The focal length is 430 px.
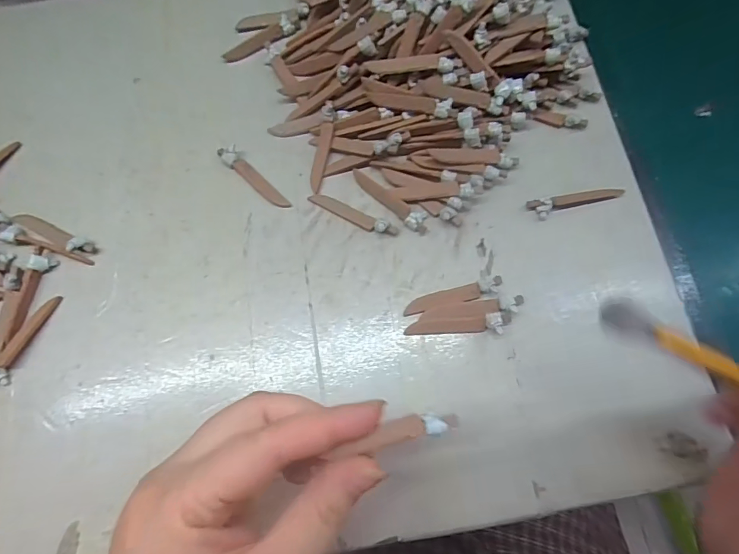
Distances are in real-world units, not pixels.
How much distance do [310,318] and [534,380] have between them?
130 millimetres

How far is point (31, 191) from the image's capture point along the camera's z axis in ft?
0.896

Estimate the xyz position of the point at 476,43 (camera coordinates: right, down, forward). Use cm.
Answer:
(6.4, -14.1, 25.8)

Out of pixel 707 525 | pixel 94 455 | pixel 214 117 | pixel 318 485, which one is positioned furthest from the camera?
pixel 214 117

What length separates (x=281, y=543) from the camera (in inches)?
5.75

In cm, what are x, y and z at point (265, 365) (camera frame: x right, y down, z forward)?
(-5.9, 5.0, 24.2)

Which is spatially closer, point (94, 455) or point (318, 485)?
point (318, 485)

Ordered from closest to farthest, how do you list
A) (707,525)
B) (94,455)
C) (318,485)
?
(318,485)
(707,525)
(94,455)

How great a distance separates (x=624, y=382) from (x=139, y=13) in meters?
0.399

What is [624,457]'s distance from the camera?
22.3 centimetres

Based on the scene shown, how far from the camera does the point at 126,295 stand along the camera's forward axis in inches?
9.94

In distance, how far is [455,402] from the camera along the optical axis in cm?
23.5

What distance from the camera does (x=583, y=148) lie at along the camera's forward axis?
0.912 feet

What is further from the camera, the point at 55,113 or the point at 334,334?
the point at 55,113

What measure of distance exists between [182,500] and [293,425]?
0.134 ft

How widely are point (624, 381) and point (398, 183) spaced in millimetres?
168

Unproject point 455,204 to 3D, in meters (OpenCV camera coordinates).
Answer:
(0.052, -0.044, 0.259)

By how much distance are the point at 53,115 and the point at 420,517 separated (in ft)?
1.123

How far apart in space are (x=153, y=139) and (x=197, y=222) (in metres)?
0.069

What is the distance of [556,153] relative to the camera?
276mm

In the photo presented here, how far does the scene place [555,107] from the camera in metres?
0.287

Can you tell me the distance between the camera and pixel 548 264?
25.7cm

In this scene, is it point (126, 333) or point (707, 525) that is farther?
point (126, 333)
